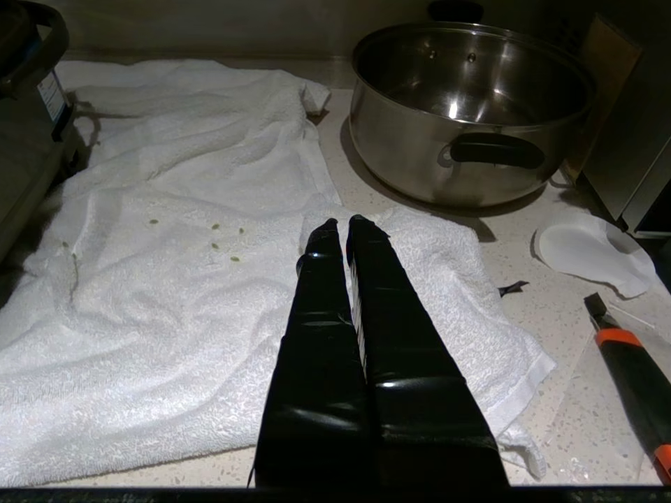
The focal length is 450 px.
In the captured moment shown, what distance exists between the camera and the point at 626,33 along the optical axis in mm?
450

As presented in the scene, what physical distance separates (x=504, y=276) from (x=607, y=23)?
0.291 m

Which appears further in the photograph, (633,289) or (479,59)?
(479,59)

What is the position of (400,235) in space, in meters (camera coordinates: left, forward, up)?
(-0.048, 0.334, 0.011)

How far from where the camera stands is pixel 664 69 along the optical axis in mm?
404

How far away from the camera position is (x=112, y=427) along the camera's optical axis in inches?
11.64

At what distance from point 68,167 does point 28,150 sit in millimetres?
70

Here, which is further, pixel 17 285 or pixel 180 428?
pixel 17 285

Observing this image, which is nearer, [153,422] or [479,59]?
[153,422]

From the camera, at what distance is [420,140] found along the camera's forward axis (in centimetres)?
42.8

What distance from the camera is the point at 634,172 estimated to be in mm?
434

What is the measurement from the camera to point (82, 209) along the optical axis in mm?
429

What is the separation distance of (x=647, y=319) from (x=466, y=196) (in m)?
0.191

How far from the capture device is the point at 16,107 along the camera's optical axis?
1.171 feet

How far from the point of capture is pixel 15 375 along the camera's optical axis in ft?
1.022

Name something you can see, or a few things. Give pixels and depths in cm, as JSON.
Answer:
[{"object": "speckled stone-like countertop", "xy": [565, 392], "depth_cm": 35.1}, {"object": "towel", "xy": [179, 279], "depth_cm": 38.6}, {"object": "steel pan", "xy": [466, 105], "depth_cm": 57.1}]

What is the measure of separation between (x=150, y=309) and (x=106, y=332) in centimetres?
3.7

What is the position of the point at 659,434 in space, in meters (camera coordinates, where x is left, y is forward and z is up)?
(-0.221, 0.315, -0.125)
